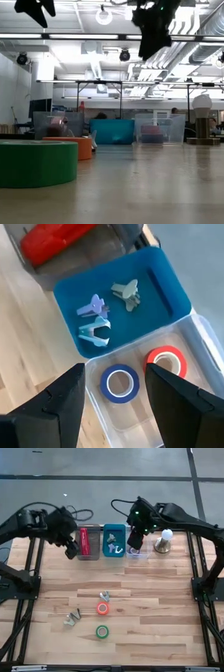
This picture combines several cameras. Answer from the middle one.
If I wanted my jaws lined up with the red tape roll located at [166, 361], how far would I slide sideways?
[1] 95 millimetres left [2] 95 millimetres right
[2] 95 millimetres right

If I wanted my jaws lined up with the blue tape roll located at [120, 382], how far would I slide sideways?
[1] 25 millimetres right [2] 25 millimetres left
[1] 25 millimetres right

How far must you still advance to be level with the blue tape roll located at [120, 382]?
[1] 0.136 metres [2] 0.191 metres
[2] 0.191 metres

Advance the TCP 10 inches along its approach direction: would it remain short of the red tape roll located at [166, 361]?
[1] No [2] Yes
[1] No

